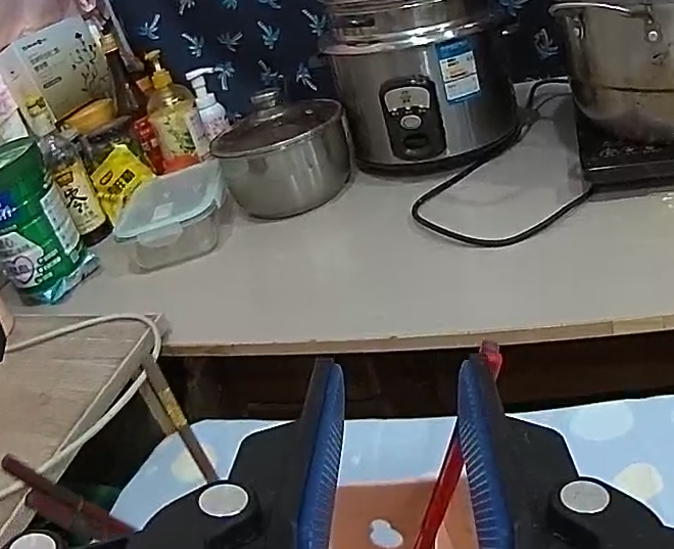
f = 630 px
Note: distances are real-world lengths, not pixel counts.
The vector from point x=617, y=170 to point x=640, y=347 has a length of 0.196 meters.
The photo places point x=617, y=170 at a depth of 0.626 meters.
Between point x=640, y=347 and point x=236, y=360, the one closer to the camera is point x=640, y=347.
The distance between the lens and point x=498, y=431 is 0.097 meters.
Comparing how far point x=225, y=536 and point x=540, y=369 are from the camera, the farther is point x=540, y=369.
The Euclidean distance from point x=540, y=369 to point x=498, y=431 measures 0.511 meters.
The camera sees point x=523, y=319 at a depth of 0.524 meters.
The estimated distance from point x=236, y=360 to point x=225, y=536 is 0.610 meters.
